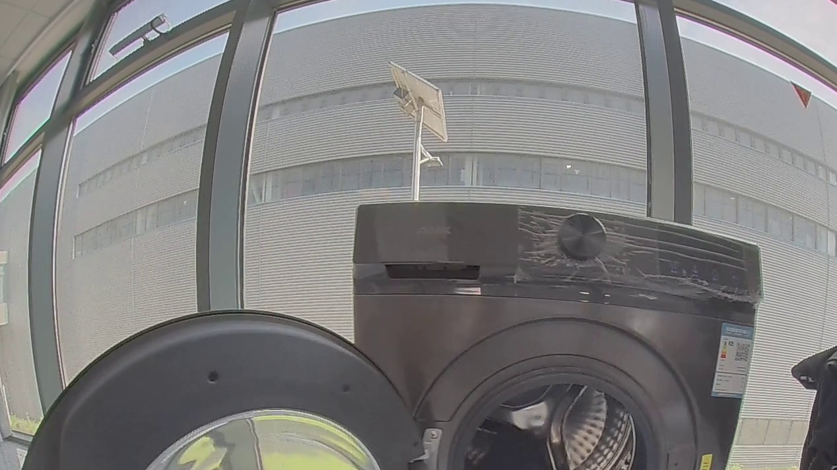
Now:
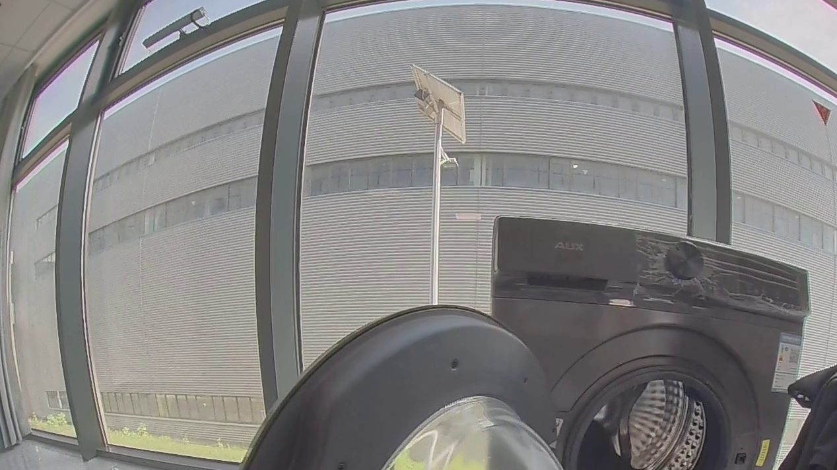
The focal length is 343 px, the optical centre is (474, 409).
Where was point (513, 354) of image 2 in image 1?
[318, 361]
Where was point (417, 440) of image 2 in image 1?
[183, 456]
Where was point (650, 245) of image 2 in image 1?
[536, 221]
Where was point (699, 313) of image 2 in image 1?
[607, 301]
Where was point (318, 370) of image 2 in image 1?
[68, 390]
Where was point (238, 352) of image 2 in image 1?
hidden
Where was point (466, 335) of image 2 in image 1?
[231, 344]
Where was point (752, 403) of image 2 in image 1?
[686, 409]
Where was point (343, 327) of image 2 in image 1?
hidden
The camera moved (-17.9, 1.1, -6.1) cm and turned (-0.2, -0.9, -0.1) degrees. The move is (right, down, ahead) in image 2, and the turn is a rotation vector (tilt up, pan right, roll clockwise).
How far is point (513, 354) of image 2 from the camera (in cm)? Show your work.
Match in image 1: (318, 361)
Lens distortion: too large to triangulate
Estimated depth: about 36.0 cm
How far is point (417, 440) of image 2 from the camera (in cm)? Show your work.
Match in image 1: (183, 456)
Lens distortion: too large to triangulate
Estimated depth: about 27.5 cm
